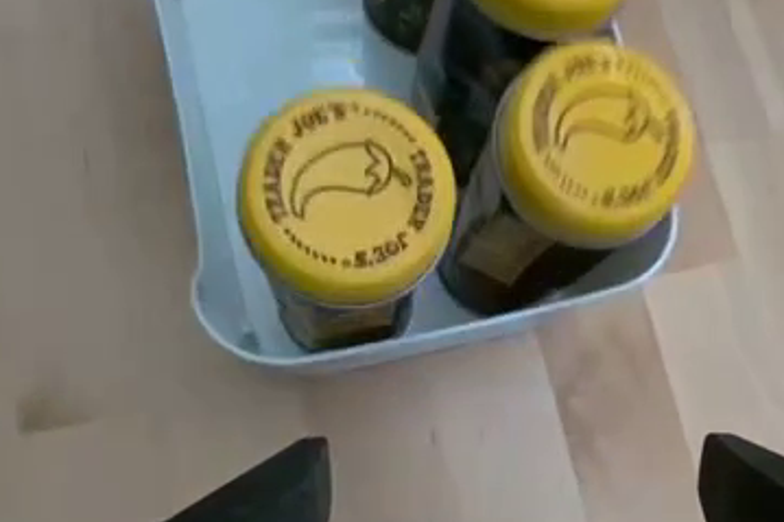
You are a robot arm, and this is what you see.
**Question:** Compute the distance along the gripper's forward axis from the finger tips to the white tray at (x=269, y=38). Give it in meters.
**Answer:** 0.209 m

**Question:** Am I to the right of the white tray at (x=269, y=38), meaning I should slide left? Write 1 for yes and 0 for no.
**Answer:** 1

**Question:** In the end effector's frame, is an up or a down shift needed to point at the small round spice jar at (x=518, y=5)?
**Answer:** up

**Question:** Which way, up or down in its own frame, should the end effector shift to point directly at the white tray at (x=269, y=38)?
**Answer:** up

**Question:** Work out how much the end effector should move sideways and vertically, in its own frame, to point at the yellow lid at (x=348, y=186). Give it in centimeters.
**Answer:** left by 3.4 cm and up by 3.4 cm

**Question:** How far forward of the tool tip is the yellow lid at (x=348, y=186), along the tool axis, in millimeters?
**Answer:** 67 mm

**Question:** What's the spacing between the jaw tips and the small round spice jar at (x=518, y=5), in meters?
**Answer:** 0.125 m

